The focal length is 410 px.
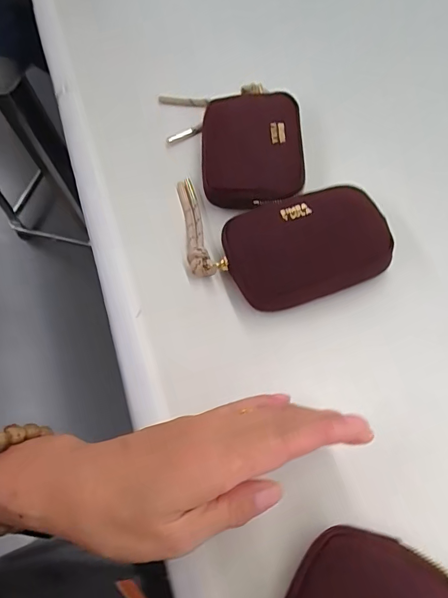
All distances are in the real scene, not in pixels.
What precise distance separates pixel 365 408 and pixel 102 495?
0.560ft

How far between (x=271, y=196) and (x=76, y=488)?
240mm

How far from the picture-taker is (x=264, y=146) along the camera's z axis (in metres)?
0.338

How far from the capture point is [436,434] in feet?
0.815

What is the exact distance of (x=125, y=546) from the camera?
0.583ft

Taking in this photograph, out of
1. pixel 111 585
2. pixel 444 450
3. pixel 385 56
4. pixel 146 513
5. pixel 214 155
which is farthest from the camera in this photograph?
pixel 385 56

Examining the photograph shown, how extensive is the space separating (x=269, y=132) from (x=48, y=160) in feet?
2.704

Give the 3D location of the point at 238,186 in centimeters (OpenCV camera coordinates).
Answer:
(1.2, -8.4, 32.7)

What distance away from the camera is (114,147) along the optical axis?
1.561 feet

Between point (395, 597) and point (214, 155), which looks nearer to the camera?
point (395, 597)

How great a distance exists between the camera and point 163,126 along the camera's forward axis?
1.410ft

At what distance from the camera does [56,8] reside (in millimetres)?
467

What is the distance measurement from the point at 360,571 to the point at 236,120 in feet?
1.096

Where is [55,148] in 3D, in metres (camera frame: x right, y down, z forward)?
(-0.408, -0.359, 1.088)

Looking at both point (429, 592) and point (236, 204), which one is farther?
point (236, 204)

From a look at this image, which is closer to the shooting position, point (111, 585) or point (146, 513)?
point (146, 513)

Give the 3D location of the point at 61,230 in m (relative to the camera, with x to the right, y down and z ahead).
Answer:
(-0.546, -0.222, 1.477)

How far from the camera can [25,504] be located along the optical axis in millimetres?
192

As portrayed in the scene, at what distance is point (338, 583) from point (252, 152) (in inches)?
11.60

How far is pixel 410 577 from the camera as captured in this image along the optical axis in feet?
0.603

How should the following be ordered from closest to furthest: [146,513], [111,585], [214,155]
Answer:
[146,513] → [111,585] → [214,155]

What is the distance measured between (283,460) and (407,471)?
11.6cm

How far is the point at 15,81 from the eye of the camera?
88.3 cm
